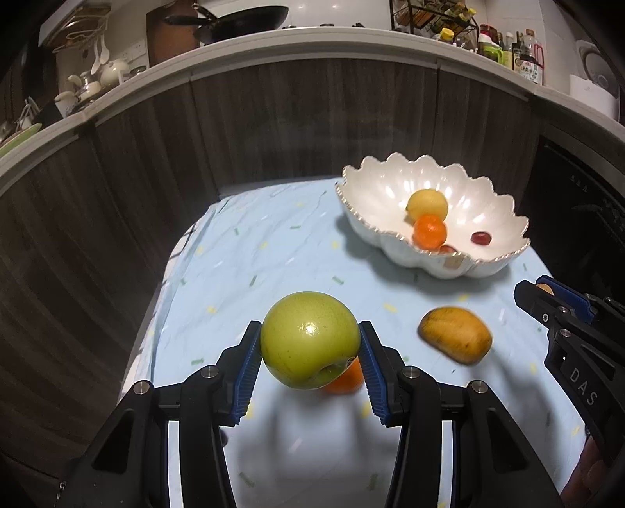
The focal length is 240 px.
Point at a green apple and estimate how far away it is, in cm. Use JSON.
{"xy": [309, 334], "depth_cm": 9.2}
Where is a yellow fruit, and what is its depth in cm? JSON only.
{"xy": [454, 330], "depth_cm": 18.0}
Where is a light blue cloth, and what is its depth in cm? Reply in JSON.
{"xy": [302, 448], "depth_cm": 14.6}
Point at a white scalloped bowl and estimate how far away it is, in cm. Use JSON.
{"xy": [374, 193], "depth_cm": 36.9}
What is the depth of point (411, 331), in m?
0.217
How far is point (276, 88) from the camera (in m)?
0.427
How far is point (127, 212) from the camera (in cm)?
61.4
